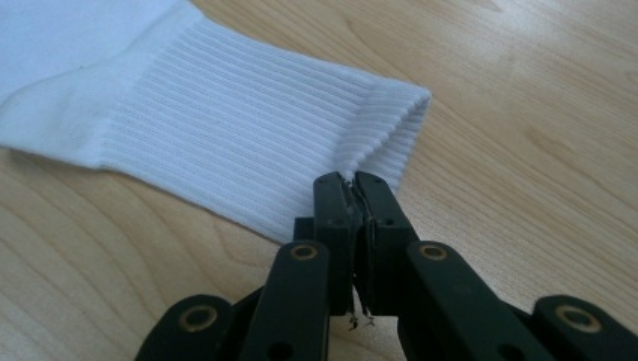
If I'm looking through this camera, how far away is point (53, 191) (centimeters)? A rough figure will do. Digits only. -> 11
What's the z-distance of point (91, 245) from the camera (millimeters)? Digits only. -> 110
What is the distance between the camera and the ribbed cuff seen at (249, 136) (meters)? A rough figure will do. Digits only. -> 0.13
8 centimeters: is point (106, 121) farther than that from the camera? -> yes
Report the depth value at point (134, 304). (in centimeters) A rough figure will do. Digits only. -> 11
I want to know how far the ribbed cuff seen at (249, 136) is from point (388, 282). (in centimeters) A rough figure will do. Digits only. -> 8
